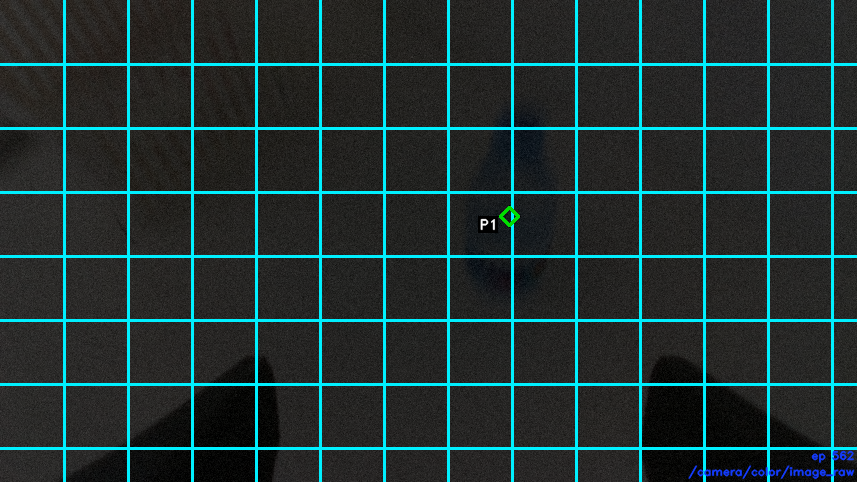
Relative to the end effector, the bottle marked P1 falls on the right.
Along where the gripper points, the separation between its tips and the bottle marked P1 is 11.0 inches.
